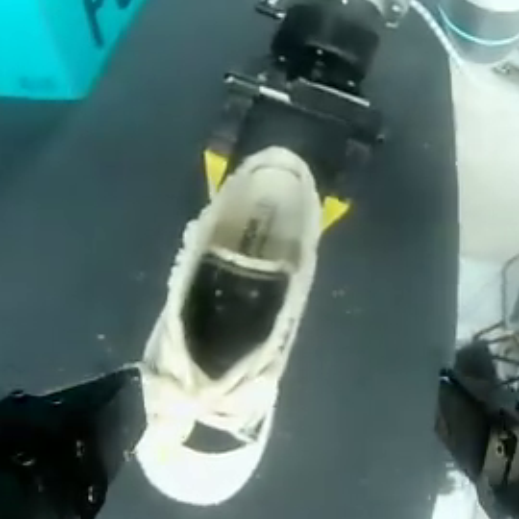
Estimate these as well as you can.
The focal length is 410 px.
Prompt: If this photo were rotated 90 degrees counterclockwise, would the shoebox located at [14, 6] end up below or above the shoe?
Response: Below.

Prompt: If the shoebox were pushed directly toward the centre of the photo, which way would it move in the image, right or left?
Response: Right.

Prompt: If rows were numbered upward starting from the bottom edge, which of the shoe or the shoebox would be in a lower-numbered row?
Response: The shoe.

